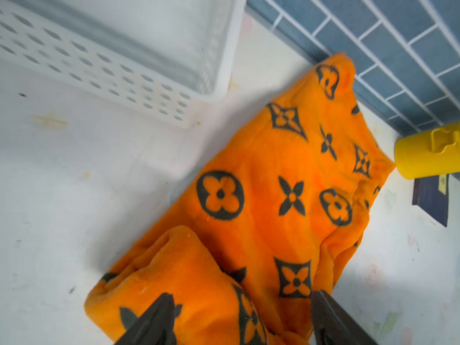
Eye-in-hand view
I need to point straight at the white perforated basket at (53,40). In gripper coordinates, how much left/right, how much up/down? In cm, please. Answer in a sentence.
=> Shift 12.9 cm to the left and 10.8 cm up.
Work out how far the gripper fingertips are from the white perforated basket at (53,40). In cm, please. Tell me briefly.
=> Roughly 19.3 cm.
